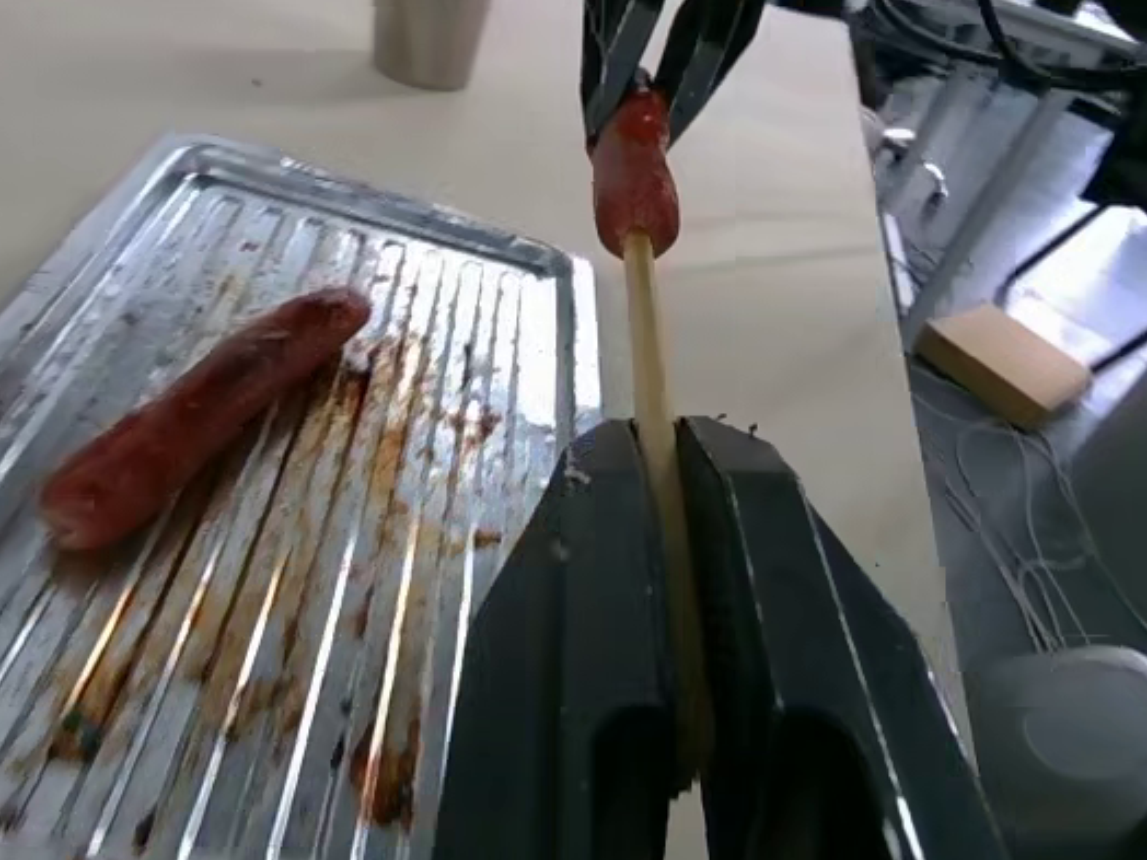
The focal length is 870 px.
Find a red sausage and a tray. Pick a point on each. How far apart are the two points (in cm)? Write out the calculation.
Red sausage: at (121, 478), depth: about 16.8 cm
Tray: at (189, 721), depth: about 14.3 cm
Difference across the image: about 4.6 cm
Depth difference = 16.8 - 14.3 = 2.5 cm
Distance = sqrt(difference across the image^2 + depth difference^2) = sqrt(4.6^2 + 2.5^2) = 5.2 cm
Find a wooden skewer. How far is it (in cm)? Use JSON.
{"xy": [642, 287], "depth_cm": 12.2}
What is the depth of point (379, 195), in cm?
28.4
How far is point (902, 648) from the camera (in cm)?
6.4
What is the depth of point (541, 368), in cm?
24.6
